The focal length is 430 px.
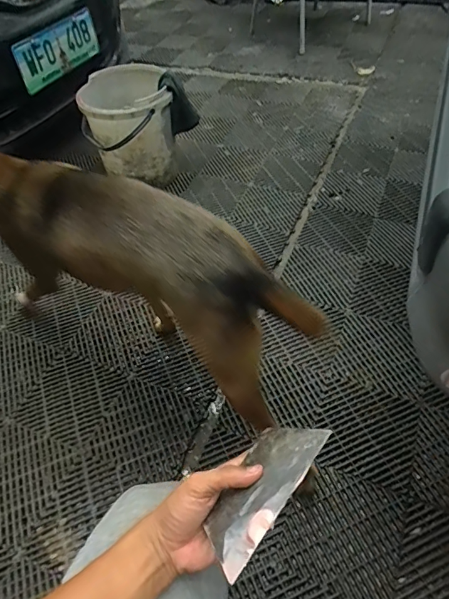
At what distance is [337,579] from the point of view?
0.74 metres

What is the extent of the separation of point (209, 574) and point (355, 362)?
0.64 m

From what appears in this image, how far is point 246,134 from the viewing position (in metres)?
1.69

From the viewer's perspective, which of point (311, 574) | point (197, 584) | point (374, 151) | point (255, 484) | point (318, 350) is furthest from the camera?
point (374, 151)

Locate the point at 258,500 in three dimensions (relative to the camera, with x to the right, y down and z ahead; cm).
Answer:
(3.1, 18.1, 38.9)

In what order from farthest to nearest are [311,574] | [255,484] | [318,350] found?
1. [318,350]
2. [311,574]
3. [255,484]

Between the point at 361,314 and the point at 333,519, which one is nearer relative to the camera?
the point at 333,519

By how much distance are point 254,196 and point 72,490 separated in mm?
1010

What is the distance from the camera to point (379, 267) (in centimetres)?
118.5

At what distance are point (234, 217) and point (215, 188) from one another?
172mm

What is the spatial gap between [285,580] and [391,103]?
5.754 ft

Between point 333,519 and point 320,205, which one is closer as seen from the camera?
point 333,519

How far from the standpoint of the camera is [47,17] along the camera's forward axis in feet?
4.42

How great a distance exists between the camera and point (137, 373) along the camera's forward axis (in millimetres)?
1030

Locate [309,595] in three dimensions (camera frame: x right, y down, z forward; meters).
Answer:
(0.144, 0.500, 0.729)

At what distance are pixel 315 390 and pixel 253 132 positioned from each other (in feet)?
3.74

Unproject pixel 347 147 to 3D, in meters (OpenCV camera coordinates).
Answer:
(0.460, -0.567, 1.606)

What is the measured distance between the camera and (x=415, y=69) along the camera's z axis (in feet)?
6.61

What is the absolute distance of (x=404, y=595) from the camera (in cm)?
71.8

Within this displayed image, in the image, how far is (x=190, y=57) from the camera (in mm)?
2257

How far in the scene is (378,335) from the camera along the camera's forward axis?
105.0 centimetres

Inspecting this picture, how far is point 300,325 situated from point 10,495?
0.75m

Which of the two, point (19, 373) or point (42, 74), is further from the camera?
point (42, 74)
